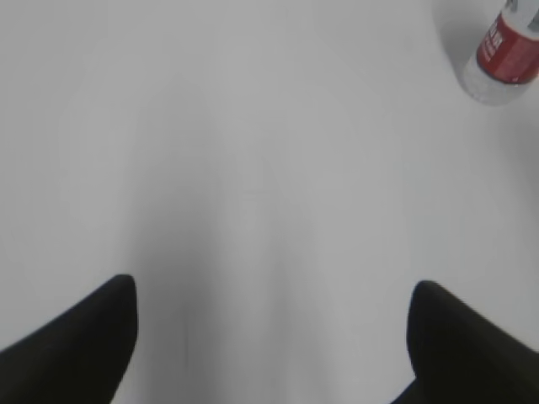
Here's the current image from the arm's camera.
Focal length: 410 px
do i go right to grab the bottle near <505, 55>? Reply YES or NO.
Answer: YES.
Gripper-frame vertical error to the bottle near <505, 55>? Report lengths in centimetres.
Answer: Up: 5.6 centimeters.
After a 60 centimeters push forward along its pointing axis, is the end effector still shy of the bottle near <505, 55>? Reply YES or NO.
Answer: NO.
